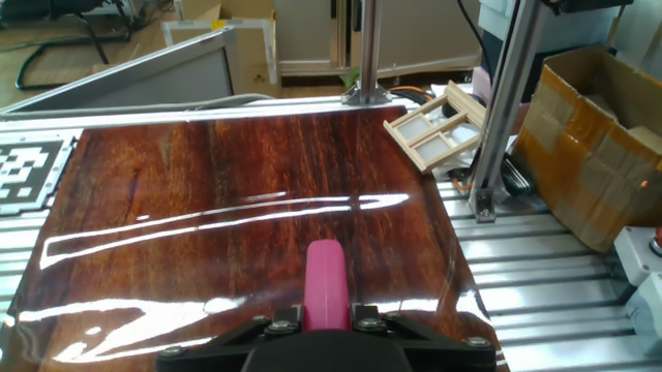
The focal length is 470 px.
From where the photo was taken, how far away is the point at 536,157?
0.70 m

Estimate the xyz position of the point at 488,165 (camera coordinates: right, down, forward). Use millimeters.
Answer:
(221, -23, 669)

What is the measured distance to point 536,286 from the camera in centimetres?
61.8

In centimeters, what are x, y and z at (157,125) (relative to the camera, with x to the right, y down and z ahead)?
(-32.6, -10.4, 86.6)

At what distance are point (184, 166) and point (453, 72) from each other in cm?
193.5

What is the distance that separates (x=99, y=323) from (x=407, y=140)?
1.755ft

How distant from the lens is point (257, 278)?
0.63 m

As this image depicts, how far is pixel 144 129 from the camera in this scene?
85.6 centimetres

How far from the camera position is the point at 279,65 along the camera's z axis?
7.643 ft

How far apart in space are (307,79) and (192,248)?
6.165 ft

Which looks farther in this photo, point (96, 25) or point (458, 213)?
point (96, 25)

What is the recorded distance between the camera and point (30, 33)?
118.77 inches

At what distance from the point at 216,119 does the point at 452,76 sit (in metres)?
1.82

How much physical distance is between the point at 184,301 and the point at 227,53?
0.84 m

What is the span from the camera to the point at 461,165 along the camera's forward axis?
75.9 centimetres

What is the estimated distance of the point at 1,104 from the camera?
2.46 meters

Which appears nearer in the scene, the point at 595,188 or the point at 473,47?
the point at 595,188

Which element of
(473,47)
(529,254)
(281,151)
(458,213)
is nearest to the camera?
(529,254)

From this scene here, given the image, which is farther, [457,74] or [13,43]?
[13,43]

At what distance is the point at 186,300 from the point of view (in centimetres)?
60.4

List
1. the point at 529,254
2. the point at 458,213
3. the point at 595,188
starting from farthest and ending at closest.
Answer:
1. the point at 458,213
2. the point at 529,254
3. the point at 595,188

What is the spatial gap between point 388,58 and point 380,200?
1679mm

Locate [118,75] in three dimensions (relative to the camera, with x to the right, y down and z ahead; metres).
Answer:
(-0.494, -0.243, 1.076)
